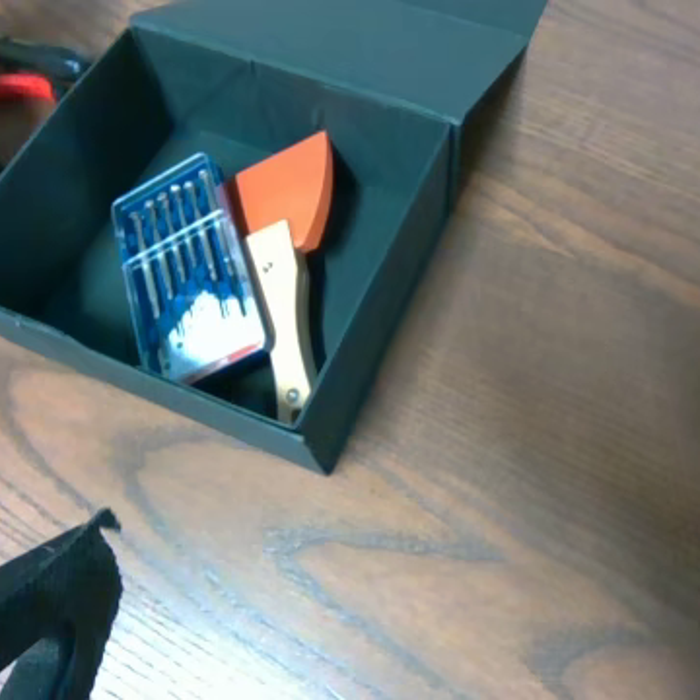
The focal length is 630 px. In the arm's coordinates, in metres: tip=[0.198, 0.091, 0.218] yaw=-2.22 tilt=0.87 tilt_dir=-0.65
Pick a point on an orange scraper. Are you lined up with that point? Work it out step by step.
Orange scraper: pixel (286, 183)
Spot straight below the gripper: (413, 626)
Gap right in the picture ≈ -0.075 m
Gap up in the picture ≈ 0.233 m
Picture right, in the arm's axes = (cos(yaw), sin(yaw)) = (cos(-2.22), sin(-2.22)) = (-0.605, -0.797)
Picture up, in the arm's axes = (-sin(yaw), cos(yaw)) = (0.797, -0.605)
Move = gap right × picture right + gap up × picture up = -0.075 × (-0.605, -0.797) + 0.233 × (0.797, -0.605) = (0.231, -0.081) m
Target = tip + move = (0.198, 0.091) + (0.231, -0.081) = (0.429, 0.010) m
Length of the move = √(0.231² + (-0.081)²) = 0.245 m
Lined up (within 0.02 m)? 0.245 ≥ 0.02, so no
